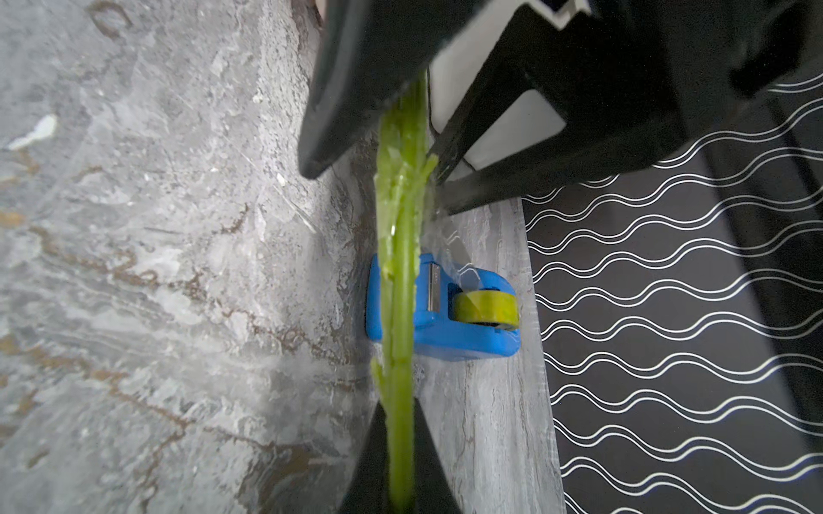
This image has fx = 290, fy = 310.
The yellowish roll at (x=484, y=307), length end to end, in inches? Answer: ~1.7 inches
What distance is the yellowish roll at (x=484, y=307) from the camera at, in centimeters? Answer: ~18.0 centimeters
